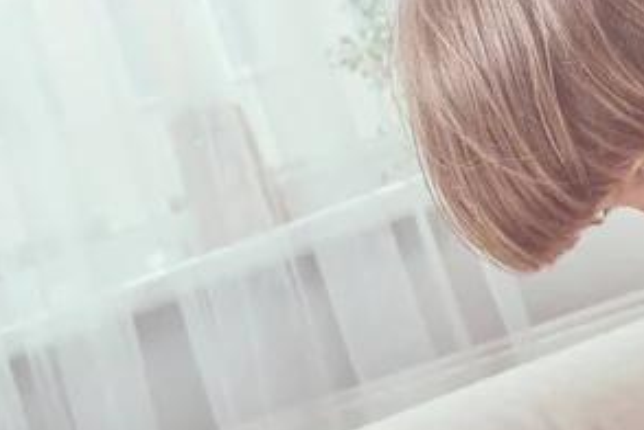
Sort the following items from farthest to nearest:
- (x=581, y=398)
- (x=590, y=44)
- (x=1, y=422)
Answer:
(x=1, y=422) > (x=581, y=398) > (x=590, y=44)

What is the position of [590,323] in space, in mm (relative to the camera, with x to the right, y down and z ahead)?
(321, 130, 1964)

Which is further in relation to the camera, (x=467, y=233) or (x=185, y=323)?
(x=185, y=323)

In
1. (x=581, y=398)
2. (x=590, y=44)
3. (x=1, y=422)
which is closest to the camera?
(x=590, y=44)

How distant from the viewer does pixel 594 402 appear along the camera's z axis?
1.29 meters

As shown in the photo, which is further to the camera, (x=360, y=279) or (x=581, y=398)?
(x=360, y=279)

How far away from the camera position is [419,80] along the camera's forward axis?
109cm

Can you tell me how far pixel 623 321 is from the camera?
195 centimetres

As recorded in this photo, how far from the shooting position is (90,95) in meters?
1.91

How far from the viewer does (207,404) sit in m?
1.96

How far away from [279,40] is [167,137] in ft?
0.56

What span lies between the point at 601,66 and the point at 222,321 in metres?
0.95

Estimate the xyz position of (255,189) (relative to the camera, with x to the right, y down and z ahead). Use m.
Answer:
(-0.08, -0.03, 1.94)

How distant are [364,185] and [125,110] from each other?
0.29m

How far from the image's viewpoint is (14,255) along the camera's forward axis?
74.9 inches

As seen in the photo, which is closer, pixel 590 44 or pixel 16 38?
pixel 590 44

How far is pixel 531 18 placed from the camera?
1040mm

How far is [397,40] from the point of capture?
1131 millimetres

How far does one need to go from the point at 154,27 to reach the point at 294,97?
0.18 meters

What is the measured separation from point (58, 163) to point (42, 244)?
0.09 meters

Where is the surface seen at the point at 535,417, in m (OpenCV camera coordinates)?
(0.16, 0.16, 1.27)

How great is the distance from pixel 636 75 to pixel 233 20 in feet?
3.24

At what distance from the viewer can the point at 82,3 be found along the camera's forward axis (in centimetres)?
192
